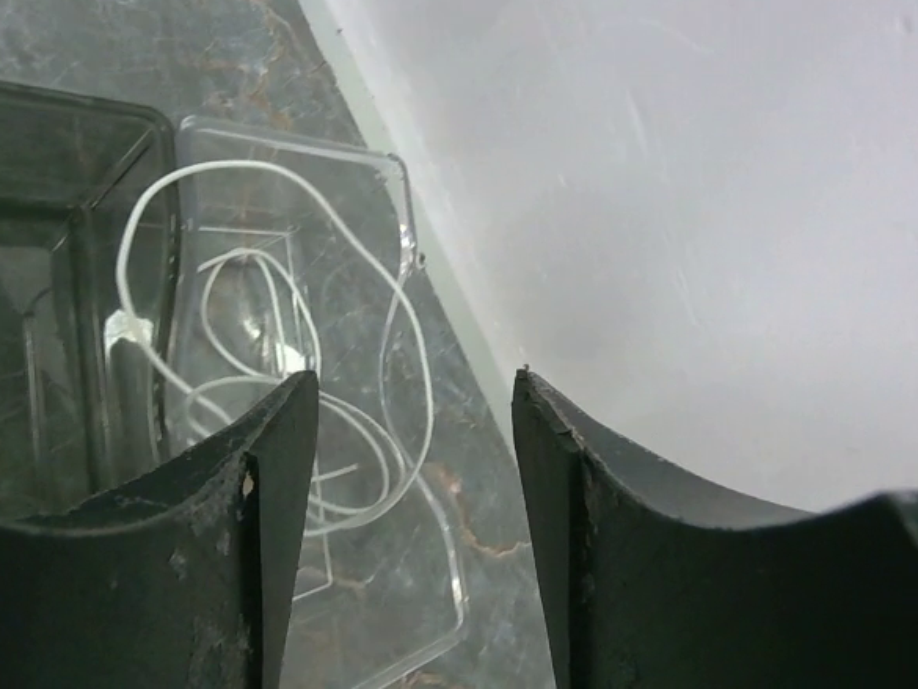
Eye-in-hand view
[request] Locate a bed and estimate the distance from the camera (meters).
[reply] no bed in view
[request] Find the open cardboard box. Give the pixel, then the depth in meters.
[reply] not in frame
